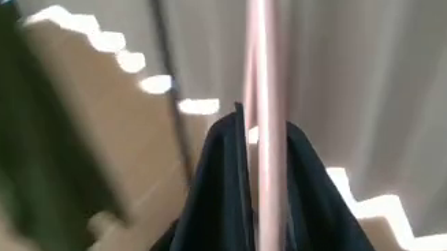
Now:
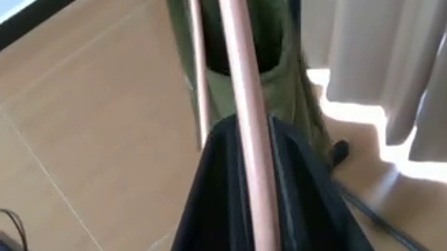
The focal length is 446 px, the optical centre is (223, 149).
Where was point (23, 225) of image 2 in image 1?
out of view
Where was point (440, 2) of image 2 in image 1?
[290, 26]
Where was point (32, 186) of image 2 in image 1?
out of view
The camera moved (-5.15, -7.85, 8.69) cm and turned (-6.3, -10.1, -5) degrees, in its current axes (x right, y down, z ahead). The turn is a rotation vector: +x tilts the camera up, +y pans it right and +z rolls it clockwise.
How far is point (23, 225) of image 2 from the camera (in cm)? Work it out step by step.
Match in image 1: out of view, so can't triangulate
Estimated depth ≈ 133.0 cm
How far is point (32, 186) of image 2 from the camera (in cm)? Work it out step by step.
Match in image 1: out of view, so can't triangulate
Estimated depth ≈ 139.4 cm
